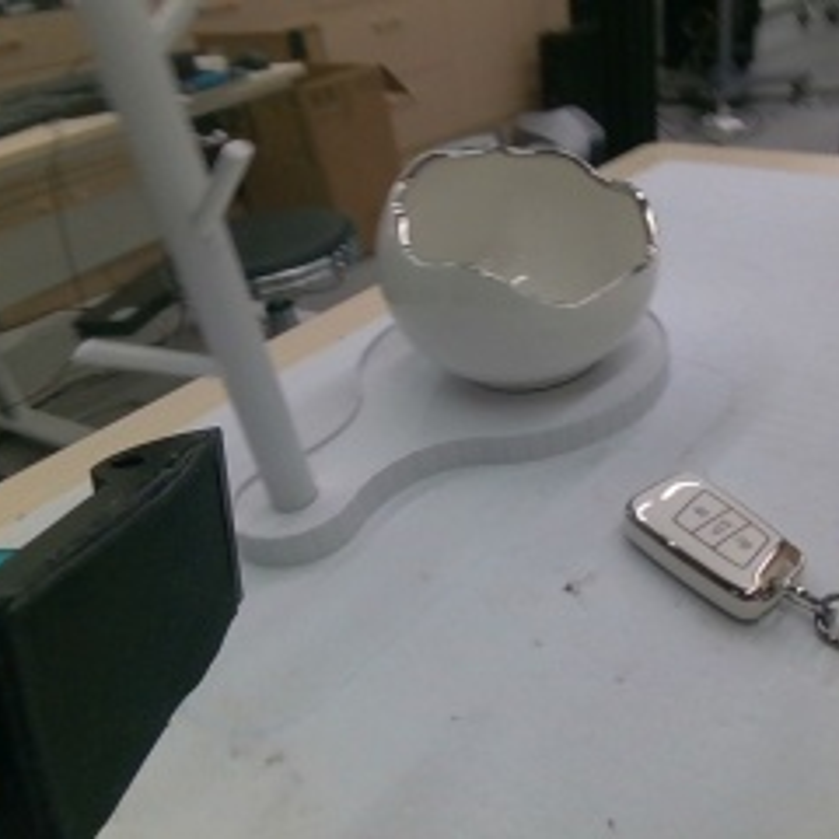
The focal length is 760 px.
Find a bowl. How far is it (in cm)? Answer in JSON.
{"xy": [519, 253], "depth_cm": 41.9}
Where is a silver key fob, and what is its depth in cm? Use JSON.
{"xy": [686, 522], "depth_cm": 28.2}
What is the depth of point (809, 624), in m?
0.257
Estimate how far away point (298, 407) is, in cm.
39.5
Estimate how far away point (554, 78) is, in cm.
321.9
